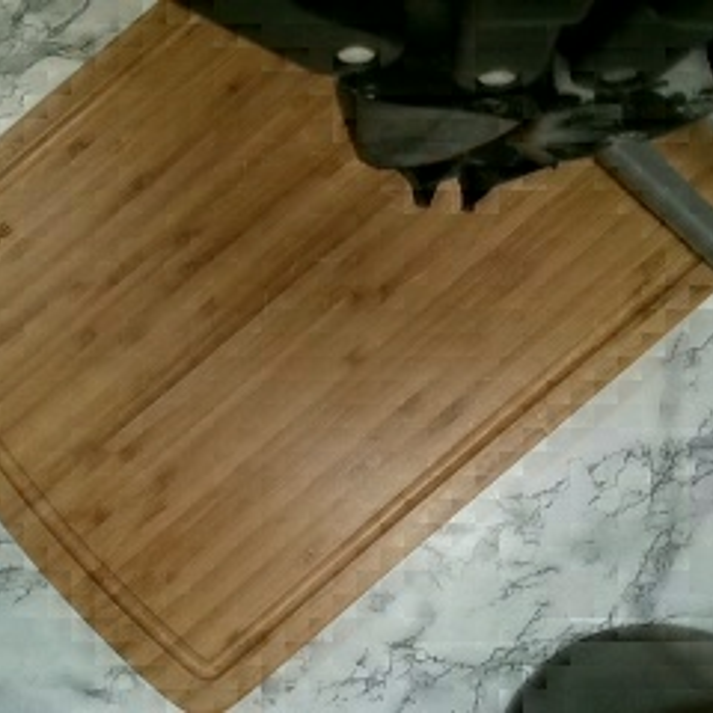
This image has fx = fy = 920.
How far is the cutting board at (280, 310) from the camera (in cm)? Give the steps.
Physical size ≈ 29.7 cm
Endpoints: (77, 74), (453, 511)
Size in the image = √((453 - 77)² + (511 - 74)²) = 576 px
Depth = focal length × physical size / size in the image = 920 × 29.7 / 576 = 47.4 cm
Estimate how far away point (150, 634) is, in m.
0.444
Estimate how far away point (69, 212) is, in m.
0.470
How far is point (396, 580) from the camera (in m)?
0.450
